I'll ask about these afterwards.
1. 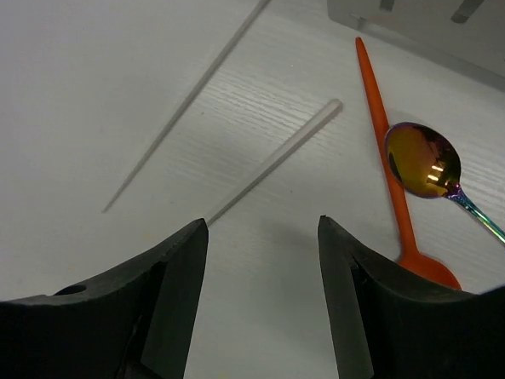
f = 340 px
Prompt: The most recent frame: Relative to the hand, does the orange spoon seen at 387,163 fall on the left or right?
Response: My answer: right.

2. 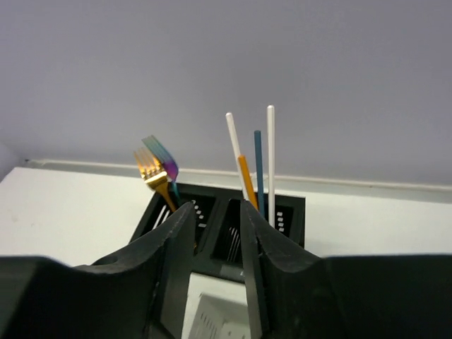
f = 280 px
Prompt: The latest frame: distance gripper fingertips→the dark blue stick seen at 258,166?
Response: It measures 165 millimetres.

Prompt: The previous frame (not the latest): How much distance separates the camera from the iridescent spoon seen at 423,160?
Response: Looks like 180 millimetres.

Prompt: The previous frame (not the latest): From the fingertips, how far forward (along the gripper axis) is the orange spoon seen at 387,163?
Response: Approx. 46 millimetres.

